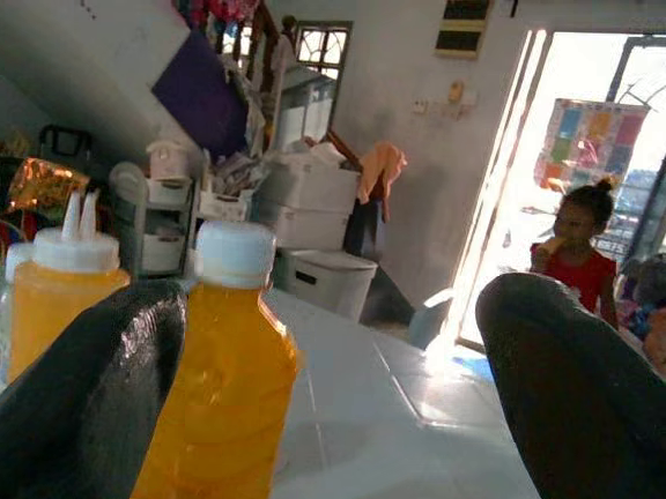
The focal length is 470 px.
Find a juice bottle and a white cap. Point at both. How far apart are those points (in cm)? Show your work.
Juice bottle: at (199, 498), depth ≈ 16.8 cm
White cap: at (235, 252), depth ≈ 16.0 cm
Gap in the image plane ≈ 8.9 cm
Depth gap = 16.8 − 16.0 = 0.8 cm
Straight-line distance = √(gap in the image plane² + depth gap²) = √(8.9² + 0.8²) = 8.9 cm
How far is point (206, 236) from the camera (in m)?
0.16
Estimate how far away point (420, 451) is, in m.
0.43
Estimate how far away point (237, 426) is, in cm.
16.3
